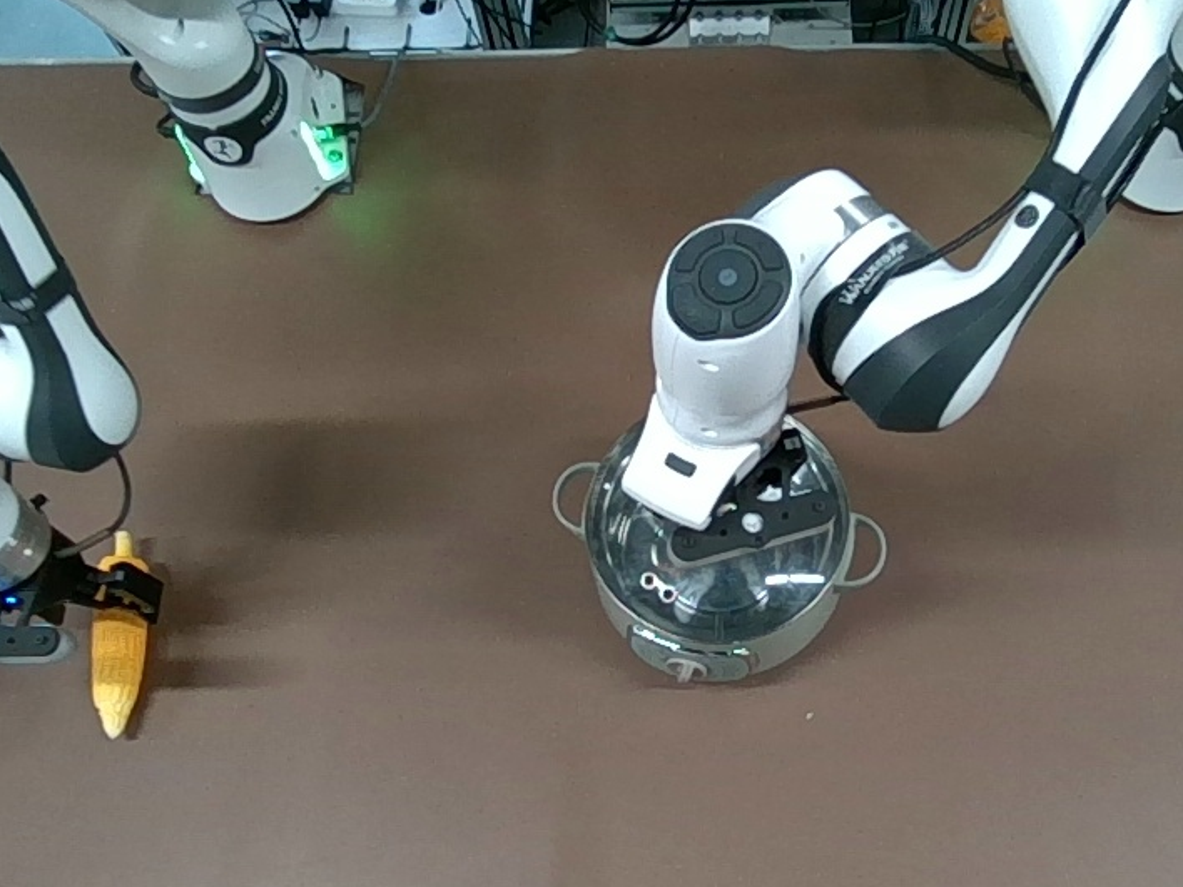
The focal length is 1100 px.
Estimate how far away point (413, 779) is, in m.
1.05
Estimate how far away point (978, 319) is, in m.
0.62
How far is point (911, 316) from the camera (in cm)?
62.2
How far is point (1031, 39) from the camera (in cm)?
63.3
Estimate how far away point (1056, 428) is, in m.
1.17
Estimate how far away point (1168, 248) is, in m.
1.25
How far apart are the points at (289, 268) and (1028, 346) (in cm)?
83.6
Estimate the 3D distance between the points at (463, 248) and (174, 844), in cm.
70.1
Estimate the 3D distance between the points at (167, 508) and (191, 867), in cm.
37.5
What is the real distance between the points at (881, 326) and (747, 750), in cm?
53.8
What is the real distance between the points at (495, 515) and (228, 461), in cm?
30.0
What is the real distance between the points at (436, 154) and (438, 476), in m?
0.42
